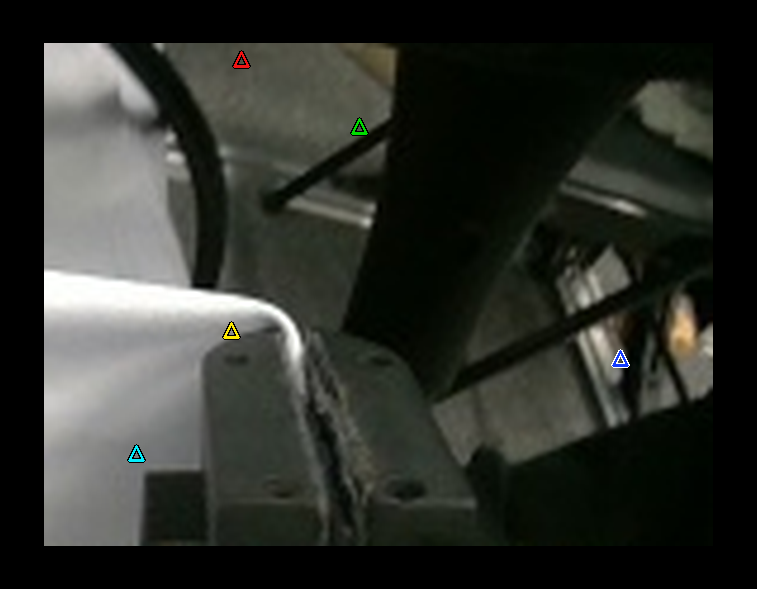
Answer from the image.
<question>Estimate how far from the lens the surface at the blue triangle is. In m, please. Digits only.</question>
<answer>1.37</answer>
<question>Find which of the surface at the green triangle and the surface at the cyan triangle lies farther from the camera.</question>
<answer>surface at the green triangle</answer>
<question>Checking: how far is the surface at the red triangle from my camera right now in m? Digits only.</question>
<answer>1.61</answer>
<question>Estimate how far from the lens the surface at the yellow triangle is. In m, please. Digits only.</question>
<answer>0.15</answer>
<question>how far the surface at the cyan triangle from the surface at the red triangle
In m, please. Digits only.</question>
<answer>1.52</answer>
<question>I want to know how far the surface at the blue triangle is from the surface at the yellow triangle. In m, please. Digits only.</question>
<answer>1.26</answer>
